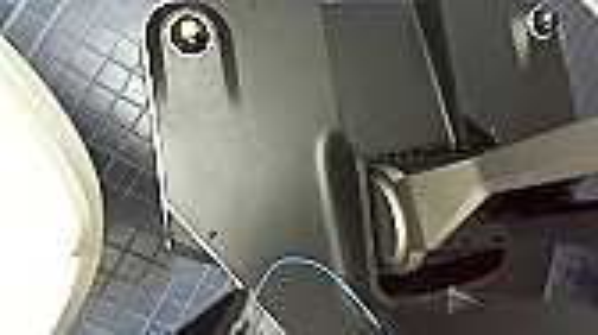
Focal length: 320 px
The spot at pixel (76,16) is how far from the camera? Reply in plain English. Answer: In camera coordinates, the spot at pixel (76,16) has a depth of 59.4 centimeters.
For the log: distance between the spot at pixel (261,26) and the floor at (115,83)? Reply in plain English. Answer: The spot at pixel (261,26) and the floor at (115,83) are 37.2 centimeters apart.
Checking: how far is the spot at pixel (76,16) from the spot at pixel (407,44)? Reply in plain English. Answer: The vector from the spot at pixel (76,16) to the spot at pixel (407,44) has a length of 60.1 centimeters.
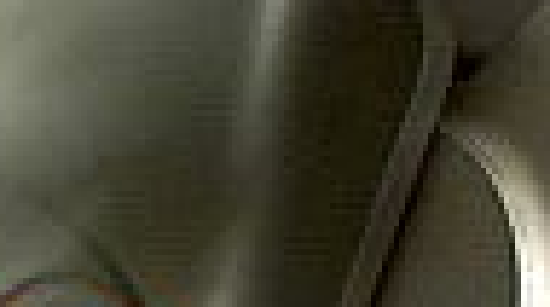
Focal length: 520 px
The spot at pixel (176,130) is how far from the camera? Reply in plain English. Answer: In camera coordinates, the spot at pixel (176,130) has a depth of 16.6 centimeters.
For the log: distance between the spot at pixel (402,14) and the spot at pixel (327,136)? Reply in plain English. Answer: The spot at pixel (402,14) and the spot at pixel (327,136) are 4.1 centimeters apart.
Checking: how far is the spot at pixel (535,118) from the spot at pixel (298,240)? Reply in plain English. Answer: The vector from the spot at pixel (535,118) to the spot at pixel (298,240) has a length of 7.4 centimeters.
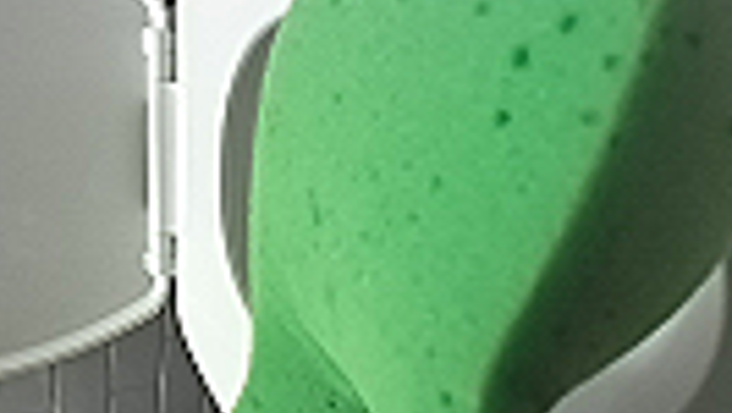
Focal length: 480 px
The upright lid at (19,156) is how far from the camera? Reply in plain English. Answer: In camera coordinates, the upright lid at (19,156) has a depth of 36.1 centimeters.
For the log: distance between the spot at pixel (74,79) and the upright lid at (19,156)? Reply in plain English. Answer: The spot at pixel (74,79) and the upright lid at (19,156) are 7.3 centimeters apart.
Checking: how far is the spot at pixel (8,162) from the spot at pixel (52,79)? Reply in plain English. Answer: The vector from the spot at pixel (8,162) to the spot at pixel (52,79) has a length of 7.2 centimeters.
